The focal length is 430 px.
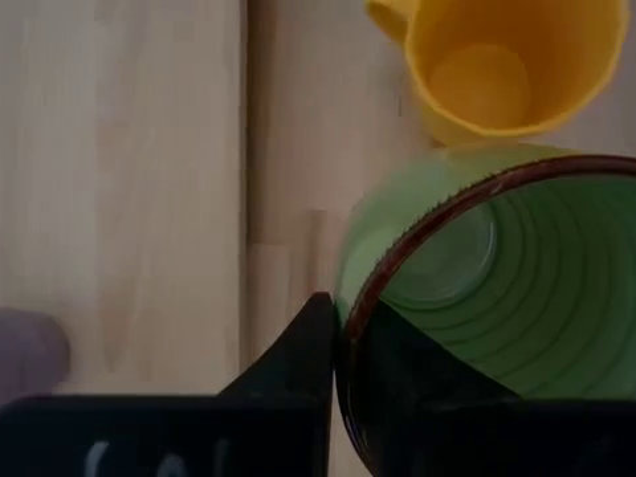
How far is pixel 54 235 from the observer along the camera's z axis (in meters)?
0.29

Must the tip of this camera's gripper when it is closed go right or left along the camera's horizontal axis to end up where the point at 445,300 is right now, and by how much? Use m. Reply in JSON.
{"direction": "right", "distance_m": 0.041}

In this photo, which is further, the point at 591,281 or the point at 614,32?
the point at 614,32

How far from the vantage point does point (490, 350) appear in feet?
0.48

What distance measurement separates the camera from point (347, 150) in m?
0.29

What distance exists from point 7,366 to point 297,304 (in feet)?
0.57

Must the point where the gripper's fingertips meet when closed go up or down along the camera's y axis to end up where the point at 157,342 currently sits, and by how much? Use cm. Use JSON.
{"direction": "down", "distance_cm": 4.5}

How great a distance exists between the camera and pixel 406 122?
11.26 inches

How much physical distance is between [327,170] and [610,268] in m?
0.20

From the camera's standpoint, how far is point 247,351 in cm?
30.6

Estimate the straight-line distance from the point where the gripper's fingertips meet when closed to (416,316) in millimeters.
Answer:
64

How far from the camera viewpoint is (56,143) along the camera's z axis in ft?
0.94

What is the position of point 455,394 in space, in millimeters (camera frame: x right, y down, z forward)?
(19, 22, 60)

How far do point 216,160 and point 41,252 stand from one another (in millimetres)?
145

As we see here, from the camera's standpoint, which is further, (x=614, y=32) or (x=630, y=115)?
(x=630, y=115)

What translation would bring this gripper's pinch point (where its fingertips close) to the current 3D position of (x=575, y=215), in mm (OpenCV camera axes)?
(68, -27, 18)

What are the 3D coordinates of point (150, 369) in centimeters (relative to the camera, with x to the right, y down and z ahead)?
(-10.6, 8.3, 26.8)

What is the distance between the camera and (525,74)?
269 millimetres

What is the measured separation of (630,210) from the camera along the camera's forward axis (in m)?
0.11

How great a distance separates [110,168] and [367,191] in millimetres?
170

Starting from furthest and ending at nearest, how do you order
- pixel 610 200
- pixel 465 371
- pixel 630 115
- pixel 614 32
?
pixel 630 115, pixel 614 32, pixel 610 200, pixel 465 371

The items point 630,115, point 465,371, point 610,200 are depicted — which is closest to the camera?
point 465,371

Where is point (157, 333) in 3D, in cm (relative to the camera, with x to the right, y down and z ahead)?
(-10.1, 6.0, 26.6)

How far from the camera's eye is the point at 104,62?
276 mm

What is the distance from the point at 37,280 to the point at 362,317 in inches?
11.36

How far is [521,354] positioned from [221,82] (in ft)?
0.71
